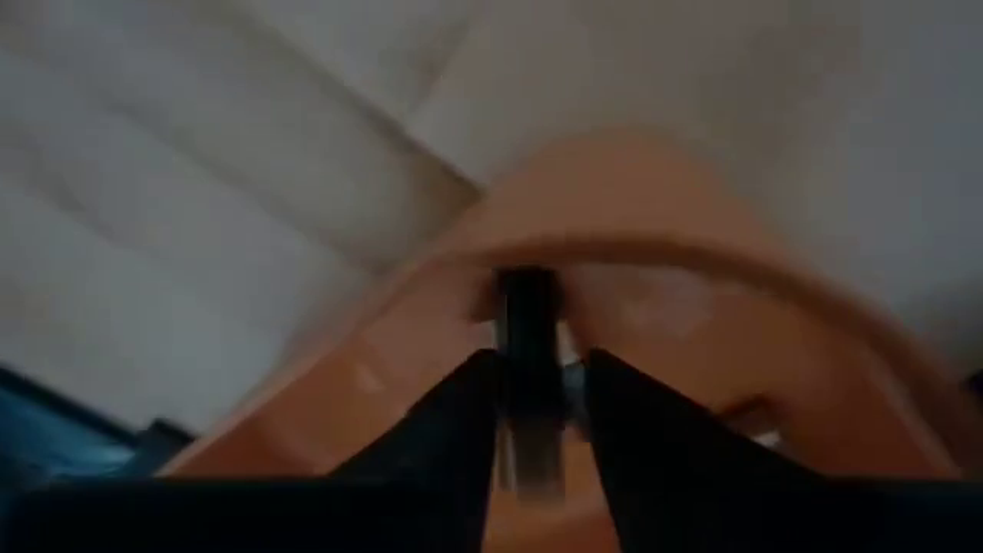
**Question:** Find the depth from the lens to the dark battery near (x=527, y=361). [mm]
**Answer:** 98 mm

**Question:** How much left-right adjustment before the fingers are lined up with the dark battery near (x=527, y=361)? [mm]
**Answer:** 5 mm to the left

